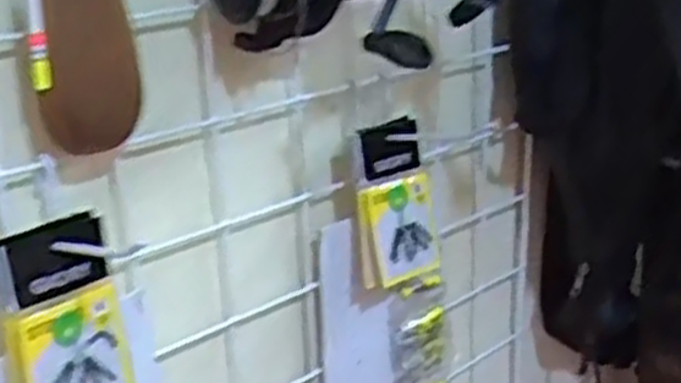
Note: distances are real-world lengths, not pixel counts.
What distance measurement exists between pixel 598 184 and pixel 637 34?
13.9 centimetres

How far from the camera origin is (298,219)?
57.7cm

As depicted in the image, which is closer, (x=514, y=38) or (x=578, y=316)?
(x=514, y=38)

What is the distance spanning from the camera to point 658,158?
0.600m

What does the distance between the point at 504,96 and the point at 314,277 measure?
0.197m

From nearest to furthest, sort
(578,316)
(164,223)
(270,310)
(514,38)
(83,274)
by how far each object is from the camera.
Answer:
1. (83,274)
2. (164,223)
3. (270,310)
4. (514,38)
5. (578,316)

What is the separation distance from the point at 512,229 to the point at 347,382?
19.6 centimetres

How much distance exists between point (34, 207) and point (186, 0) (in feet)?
0.417

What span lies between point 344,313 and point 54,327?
0.205 m

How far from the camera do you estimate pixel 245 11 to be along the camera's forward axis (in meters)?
0.473

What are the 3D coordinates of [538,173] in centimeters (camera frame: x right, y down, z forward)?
(14.6, -1.4, 70.3)

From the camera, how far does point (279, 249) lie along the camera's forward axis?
1.882ft

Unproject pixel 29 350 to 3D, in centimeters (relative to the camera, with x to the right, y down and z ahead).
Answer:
(-13.8, 7.1, 43.7)

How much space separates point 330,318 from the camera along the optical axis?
59.6cm

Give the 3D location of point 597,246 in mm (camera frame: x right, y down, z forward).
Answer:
(192, 41, 710)

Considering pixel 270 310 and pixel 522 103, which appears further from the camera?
pixel 522 103

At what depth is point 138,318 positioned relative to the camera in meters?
0.503

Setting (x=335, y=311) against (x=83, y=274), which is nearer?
(x=83, y=274)

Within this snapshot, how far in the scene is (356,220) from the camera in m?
0.578

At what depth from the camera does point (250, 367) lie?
58.4cm

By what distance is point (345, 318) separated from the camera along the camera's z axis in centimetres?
60.4

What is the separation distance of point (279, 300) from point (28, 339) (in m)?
0.177

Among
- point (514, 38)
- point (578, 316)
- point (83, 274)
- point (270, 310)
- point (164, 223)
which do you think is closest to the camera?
point (83, 274)
